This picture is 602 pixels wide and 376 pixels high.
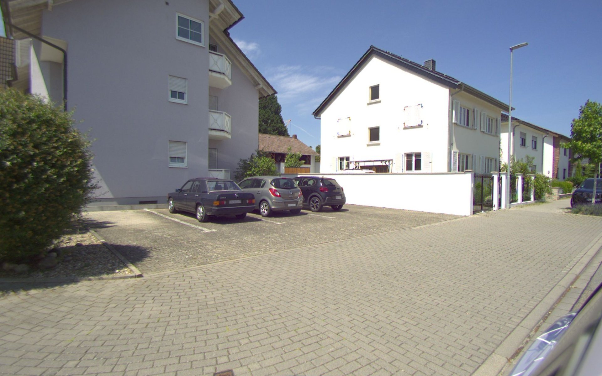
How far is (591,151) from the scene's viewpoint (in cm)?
1454

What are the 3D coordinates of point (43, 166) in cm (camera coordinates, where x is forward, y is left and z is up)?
(417, 339, 23)

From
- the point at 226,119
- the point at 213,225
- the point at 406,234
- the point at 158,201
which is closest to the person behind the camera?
the point at 406,234

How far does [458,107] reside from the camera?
18337mm

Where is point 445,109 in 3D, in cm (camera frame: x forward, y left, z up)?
(1809, -862, 418)

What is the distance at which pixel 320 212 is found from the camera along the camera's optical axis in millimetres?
12683

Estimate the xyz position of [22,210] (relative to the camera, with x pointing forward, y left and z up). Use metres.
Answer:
(4.06, 3.59, -0.32)

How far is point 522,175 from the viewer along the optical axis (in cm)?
1802

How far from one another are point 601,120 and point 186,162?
1968 centimetres

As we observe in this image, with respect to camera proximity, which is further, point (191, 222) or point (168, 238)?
point (191, 222)

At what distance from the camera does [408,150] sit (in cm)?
1988

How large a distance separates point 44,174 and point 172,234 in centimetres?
387

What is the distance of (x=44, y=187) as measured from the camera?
163 inches

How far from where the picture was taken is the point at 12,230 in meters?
4.10

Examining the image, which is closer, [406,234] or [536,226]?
[406,234]

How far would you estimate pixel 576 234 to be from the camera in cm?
884

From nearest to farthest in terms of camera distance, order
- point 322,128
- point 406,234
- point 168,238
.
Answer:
point 168,238 → point 406,234 → point 322,128

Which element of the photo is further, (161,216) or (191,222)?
(161,216)

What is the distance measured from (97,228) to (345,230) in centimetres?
675

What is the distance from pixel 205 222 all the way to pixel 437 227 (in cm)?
722

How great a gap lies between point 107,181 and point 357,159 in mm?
16027

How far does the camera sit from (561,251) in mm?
6794

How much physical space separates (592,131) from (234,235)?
56.9 ft
